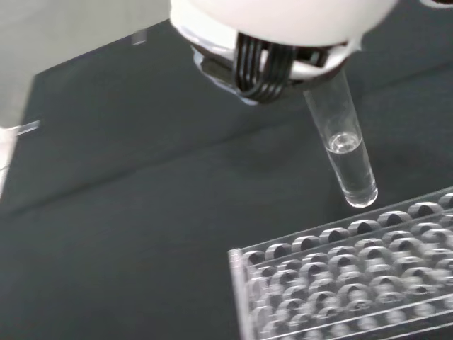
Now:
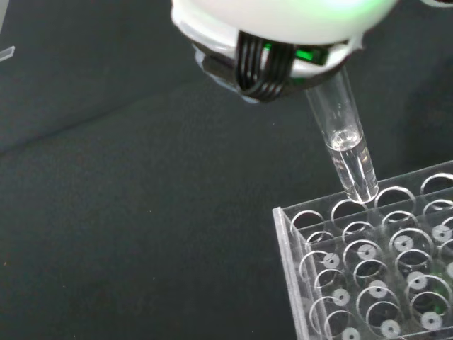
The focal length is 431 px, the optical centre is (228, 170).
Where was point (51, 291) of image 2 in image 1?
[68, 317]
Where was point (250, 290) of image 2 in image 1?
[220, 313]
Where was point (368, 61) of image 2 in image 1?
[310, 148]
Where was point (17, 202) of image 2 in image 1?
[41, 247]
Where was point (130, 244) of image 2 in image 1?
[132, 280]
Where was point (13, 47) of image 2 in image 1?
[38, 120]
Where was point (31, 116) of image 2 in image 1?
[55, 178]
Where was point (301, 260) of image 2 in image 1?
[251, 286]
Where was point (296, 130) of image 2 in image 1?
[259, 196]
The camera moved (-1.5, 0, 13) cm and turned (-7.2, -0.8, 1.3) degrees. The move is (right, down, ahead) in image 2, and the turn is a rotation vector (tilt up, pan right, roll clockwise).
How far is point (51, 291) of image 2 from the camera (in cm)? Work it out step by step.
Match in image 1: (68, 317)
Lens distortion: small
Corrected for the turn = (68, 317) rotated by (7.2, 0.8, -1.3) degrees = (83, 262)
Shift in x = 83 - 51 = 32 px
Pixels from centre = 83 - 228 = -145 px
Depth = (focal length * move right - pixels from centre * move ahead) / shift = (431 * (-1.5) - (-145) * 13) / 32 = (-646.5 - (-1885)) / 32 = 1238.5 / 32 = 38.7 cm
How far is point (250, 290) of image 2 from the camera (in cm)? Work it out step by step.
Match in image 1: (220, 313)
Lens distortion: small
Corrected for the turn = (220, 313) rotated by (7.2, 0.8, -1.3) degrees = (229, 255)
Shift in y = 255 - 290 = -35 px
Pixels from centre = 255 - 170 = 85 px
Depth = (focal length * move down - pixels from centre * move ahead) / shift = (431 * 0 - 85 * 13) / (-35) = (0 - 1105) / (-35) = -1105 / (-35) = 31.6 cm
